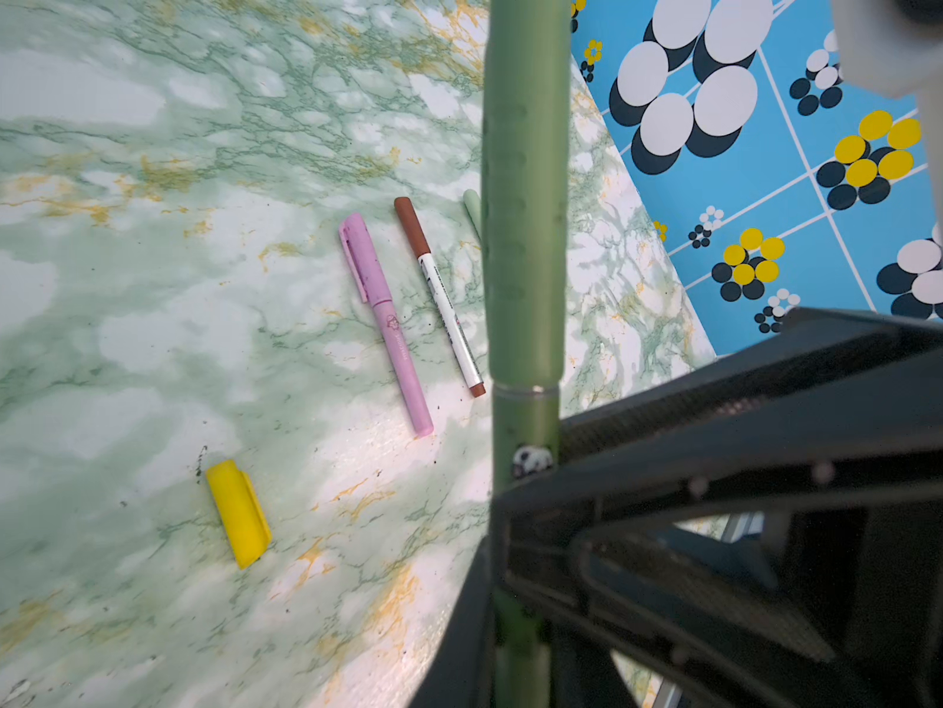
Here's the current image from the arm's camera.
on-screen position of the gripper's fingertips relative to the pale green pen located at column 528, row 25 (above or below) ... below
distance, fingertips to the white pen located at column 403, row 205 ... 24.0 cm
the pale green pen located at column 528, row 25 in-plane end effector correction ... right: 0.2 cm / up: 9.8 cm
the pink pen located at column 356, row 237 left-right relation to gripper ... left
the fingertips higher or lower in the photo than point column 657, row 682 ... higher
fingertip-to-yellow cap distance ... 14.3 cm
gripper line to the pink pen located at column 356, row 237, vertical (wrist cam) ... up: 2.5 cm
